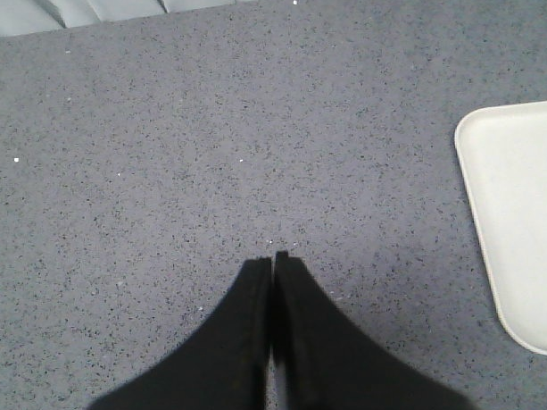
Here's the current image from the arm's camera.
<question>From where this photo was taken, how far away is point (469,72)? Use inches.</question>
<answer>17.7</answer>
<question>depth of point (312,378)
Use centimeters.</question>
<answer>6.8</answer>
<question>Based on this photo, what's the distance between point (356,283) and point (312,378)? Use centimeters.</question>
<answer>32.3</answer>
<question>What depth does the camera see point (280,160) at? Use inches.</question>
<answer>17.4</answer>
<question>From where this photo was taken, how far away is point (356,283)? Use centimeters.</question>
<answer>38.2</answer>
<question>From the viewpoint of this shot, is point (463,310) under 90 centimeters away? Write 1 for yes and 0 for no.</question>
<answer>1</answer>
